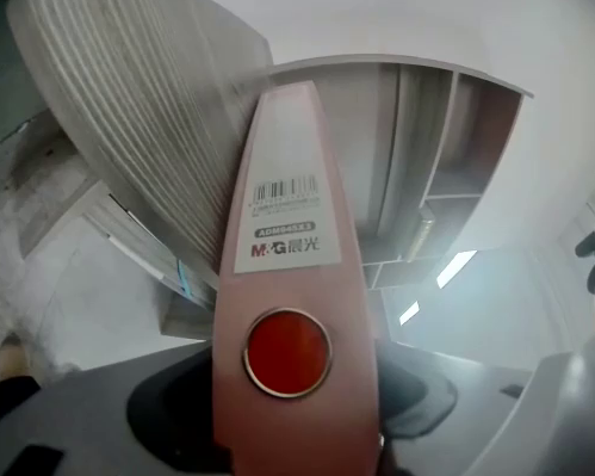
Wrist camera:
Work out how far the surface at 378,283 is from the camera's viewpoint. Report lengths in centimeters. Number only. 85.8
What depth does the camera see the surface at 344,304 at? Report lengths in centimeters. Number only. 8.0
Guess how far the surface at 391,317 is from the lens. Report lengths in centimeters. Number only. 415.0
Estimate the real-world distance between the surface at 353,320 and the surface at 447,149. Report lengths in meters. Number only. 0.643
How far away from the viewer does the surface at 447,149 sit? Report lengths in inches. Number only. 17.0
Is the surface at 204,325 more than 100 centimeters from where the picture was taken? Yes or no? No.
